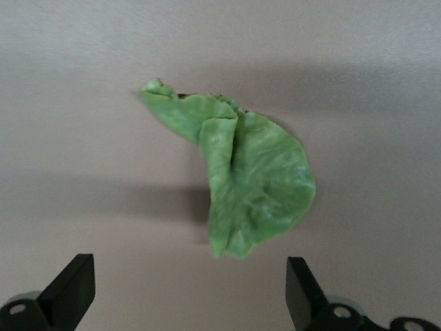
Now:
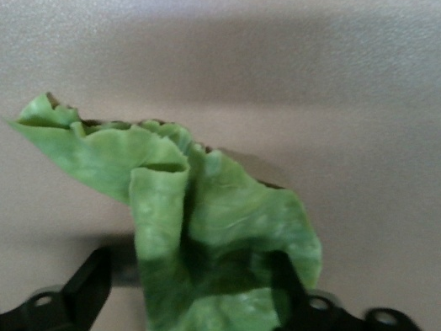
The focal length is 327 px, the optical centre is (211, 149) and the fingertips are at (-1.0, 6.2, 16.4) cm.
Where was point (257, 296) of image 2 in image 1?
[273, 207]
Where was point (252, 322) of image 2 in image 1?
[269, 226]
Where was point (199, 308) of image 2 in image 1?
[238, 213]
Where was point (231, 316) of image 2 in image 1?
[256, 220]
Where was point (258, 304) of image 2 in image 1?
[274, 213]
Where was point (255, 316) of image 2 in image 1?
[271, 221]
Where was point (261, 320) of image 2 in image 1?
[275, 224]
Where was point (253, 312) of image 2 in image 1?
[271, 218]
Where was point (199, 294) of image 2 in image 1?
[239, 202]
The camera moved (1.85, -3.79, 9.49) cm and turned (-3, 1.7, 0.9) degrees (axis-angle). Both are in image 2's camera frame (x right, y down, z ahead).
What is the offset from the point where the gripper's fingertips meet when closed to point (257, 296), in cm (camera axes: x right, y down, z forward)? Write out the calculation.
Same point in image 1: (273, 207)
Lens distortion: small
Corrected for the turn = (273, 207) rotated by (3, -1.7, -0.9) degrees = (263, 188)
Parallax in y = 188 - 296 = -108 px
Pixels from centre = 188 - 149 = 39 px
Depth = (focal length · move down - pixels from centre · move ahead) / parallax = (327 · (-3.79) - 39 · 9.49) / (-108) = (-1239.33 - 370.11) / (-108) = -1609.44 / (-108) = 14.9 cm
Right of the camera = (x - centre x) · depth / focal length = (257 - 211) · 14.9 / 327 = 2.1 cm
Down from the camera = (y - centre y) · depth / focal length = (296 - 149) · 14.9 / 327 = 6.7 cm
Offset = (right, down, depth) - fingertips = (2.1, 6.7, 14.9) - (-1.0, 6.2, 16.4) = (3.1, 0.5, -1.5) cm
Between the fingers? maybe
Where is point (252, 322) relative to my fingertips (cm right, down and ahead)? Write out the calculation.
Same point in image 1: (269, 226)
Lens distortion: small
Corrected for the turn = (269, 226) rotated by (3, -1.7, -0.9) degrees = (260, 207)
Parallax in y = 207 - 322 = -115 px
Pixels from centre = 207 - 149 = 58 px
Depth = (focal length · move down - pixels from centre · move ahead) / parallax = (327 · (-3.79) - 58 · 9.49) / (-115) = (-1239.33 - 550.42) / (-115) = -1789.75 / (-115) = 15.6 cm
Right of the camera ≈ 2.0 cm
Down from the camera ≈ 8.4 cm
Offset = (right, down, depth) - fingertips = (2.0, 8.4, 15.6) - (-1.0, 6.2, 16.4) = (3.0, 2.2, -0.8) cm
Between the fingers? no
